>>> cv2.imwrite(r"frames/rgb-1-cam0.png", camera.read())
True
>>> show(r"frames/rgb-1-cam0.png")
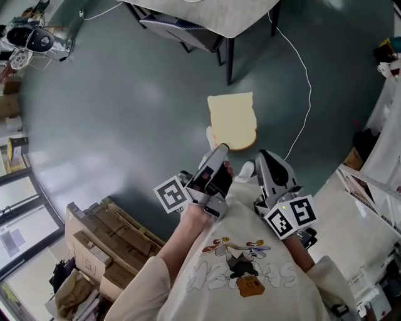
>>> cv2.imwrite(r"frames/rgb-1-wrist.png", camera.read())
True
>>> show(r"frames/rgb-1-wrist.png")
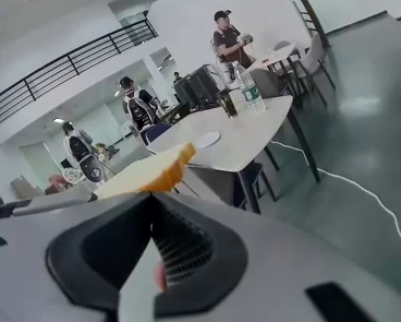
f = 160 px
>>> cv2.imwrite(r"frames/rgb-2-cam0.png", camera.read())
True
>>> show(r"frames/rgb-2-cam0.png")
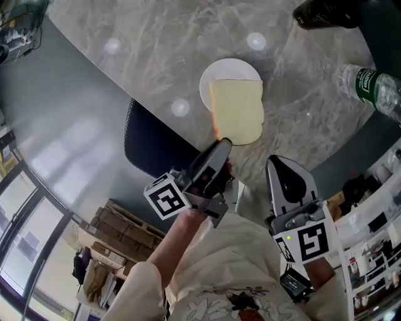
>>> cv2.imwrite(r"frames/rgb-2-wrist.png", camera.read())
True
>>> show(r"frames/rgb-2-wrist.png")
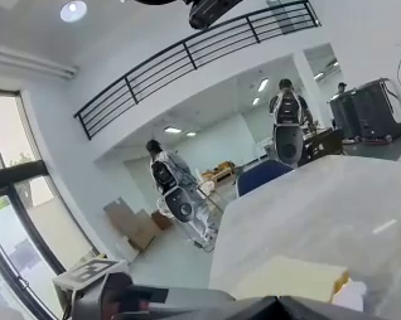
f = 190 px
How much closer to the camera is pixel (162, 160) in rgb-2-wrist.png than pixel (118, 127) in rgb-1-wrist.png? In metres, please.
2.90 meters

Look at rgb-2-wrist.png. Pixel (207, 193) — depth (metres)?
3.10 meters

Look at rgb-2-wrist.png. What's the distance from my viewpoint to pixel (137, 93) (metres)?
4.62 meters

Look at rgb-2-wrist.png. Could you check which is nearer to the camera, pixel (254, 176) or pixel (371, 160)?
pixel (371, 160)

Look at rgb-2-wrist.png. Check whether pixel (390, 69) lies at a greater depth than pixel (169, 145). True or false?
false

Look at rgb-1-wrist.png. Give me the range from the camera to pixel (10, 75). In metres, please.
2.10 meters

